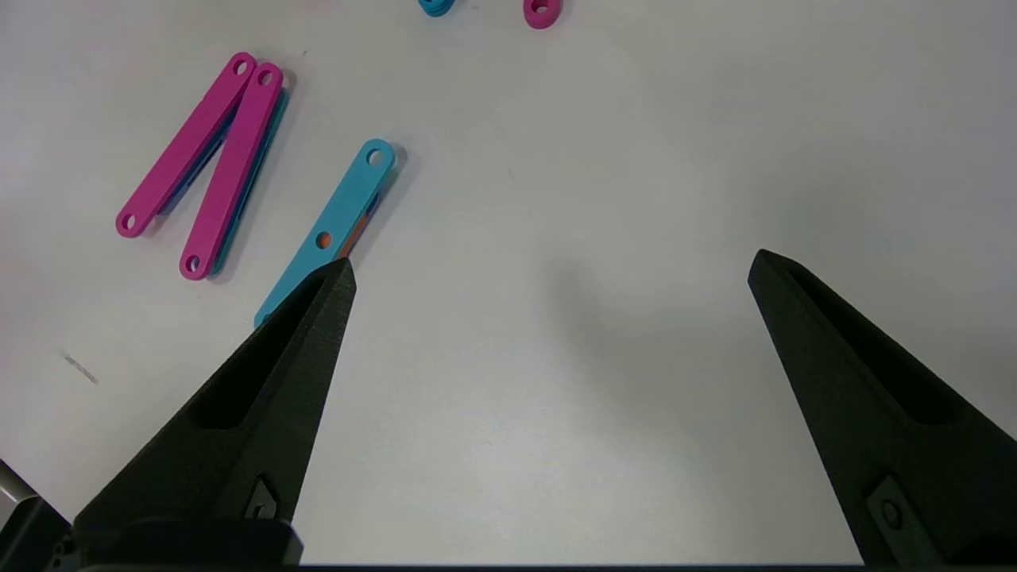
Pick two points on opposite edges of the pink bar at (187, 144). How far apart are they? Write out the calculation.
True span ≈ 12.9 cm
Opposite edges: (123, 235), (252, 56)
Apparent span = sqrt((252 - 123)^2 + (235 - 56)^2) = 221 px
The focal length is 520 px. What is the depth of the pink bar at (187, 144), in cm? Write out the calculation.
Distance = focal length * true span / apparent span = 520 * 12.9 / 221 = 30.4 cm
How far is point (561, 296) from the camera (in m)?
0.239
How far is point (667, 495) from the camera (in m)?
0.214
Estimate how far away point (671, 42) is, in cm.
24.6
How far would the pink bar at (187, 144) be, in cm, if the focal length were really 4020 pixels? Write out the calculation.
Distance = focal length * true span / apparent span = 4020 * 12.9 / 221 = 234.7 cm
